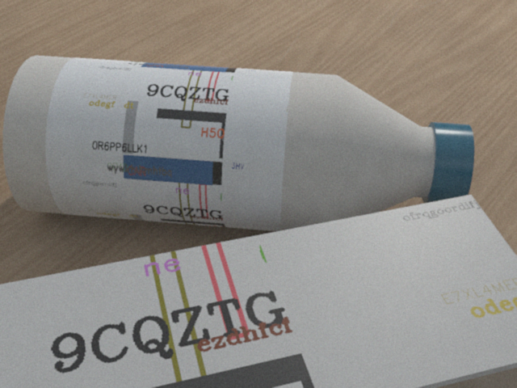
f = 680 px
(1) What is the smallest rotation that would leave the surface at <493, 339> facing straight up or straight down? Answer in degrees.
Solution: 0
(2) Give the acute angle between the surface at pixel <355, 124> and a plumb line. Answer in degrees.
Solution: 54
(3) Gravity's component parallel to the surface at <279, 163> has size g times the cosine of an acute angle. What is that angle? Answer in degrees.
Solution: 33
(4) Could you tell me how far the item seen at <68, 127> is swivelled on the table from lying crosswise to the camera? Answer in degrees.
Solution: 6
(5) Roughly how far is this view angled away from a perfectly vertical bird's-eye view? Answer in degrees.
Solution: 47
